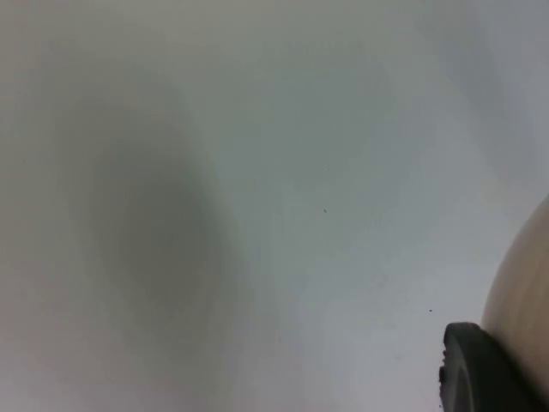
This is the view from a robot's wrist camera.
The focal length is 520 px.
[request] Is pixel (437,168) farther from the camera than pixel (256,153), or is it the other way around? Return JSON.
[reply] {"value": "pixel (437,168)"}
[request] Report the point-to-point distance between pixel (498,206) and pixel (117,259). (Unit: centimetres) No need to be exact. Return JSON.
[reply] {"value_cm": 33}
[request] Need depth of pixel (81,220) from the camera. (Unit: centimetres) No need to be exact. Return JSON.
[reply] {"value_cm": 26}
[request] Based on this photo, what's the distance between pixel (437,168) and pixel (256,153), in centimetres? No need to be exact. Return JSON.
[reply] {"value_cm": 17}
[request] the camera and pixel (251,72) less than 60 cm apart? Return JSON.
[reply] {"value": true}
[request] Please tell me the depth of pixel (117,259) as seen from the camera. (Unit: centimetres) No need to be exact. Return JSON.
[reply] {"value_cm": 26}
